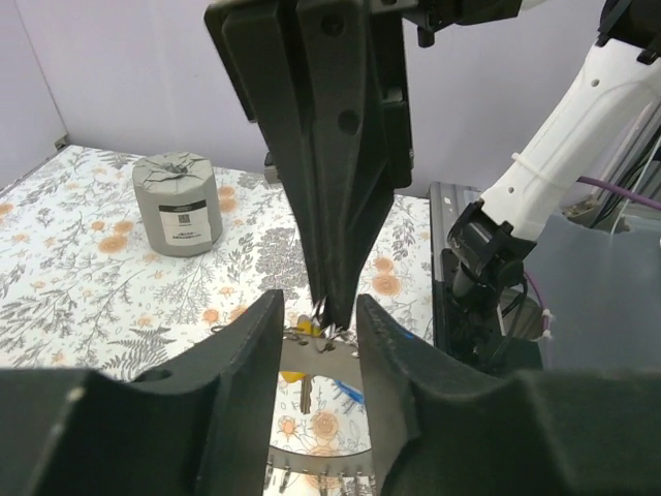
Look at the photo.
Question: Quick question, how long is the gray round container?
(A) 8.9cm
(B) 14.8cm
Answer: B

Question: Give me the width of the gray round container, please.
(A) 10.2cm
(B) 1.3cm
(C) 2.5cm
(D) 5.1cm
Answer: A

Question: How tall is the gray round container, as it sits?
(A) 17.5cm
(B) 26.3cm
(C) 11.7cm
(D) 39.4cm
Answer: C

